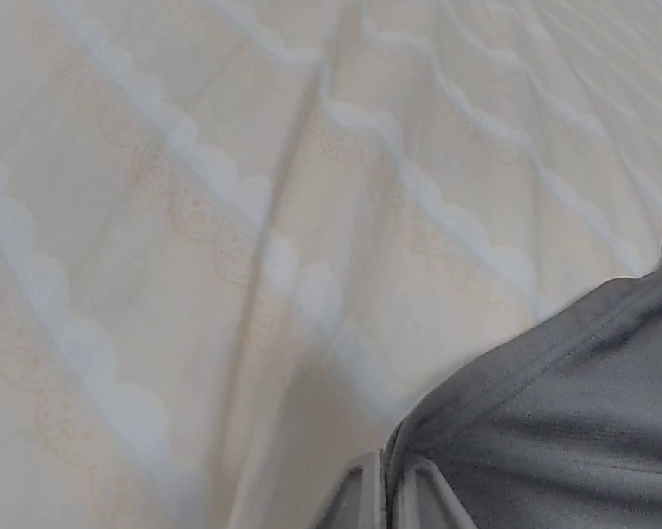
The spot at pixel (x=404, y=257) is at a depth of 6 inches.
The spot at pixel (x=121, y=311) is at a depth of 5 inches.
The spot at pixel (x=140, y=163) is at a depth of 6 inches.
The spot at pixel (x=322, y=386) is at a depth of 5 inches.
